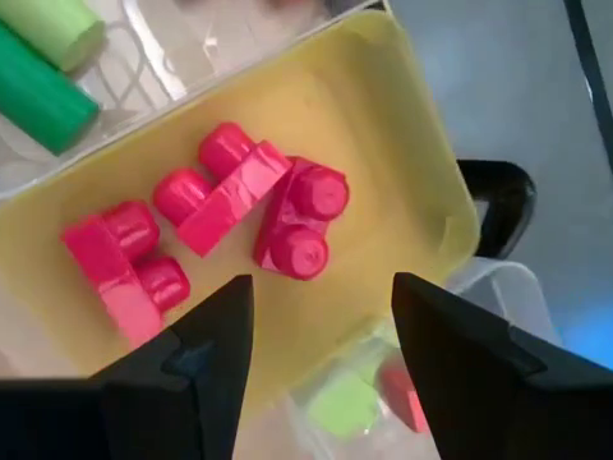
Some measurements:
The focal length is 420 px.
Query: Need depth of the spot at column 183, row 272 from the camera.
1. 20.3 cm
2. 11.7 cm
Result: 1
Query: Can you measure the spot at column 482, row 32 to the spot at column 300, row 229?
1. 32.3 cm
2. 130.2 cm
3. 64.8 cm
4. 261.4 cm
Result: 2
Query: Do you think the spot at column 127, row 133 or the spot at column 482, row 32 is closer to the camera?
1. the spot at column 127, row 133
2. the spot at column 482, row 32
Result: 1
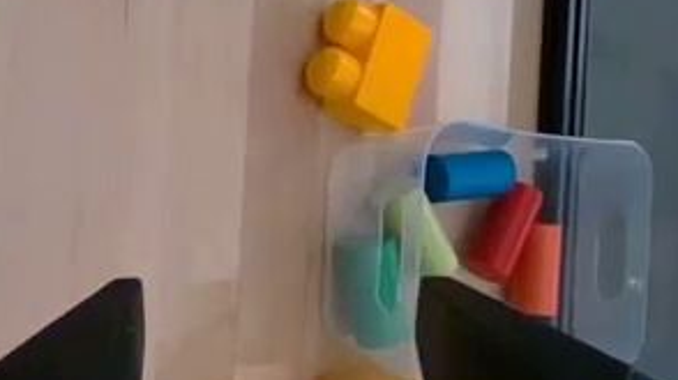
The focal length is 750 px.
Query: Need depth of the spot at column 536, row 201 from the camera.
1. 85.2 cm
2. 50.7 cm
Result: 2
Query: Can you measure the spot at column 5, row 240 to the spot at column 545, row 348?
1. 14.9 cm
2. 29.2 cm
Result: 2
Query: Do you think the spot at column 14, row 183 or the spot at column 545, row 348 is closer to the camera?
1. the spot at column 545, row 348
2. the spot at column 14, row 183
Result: 1
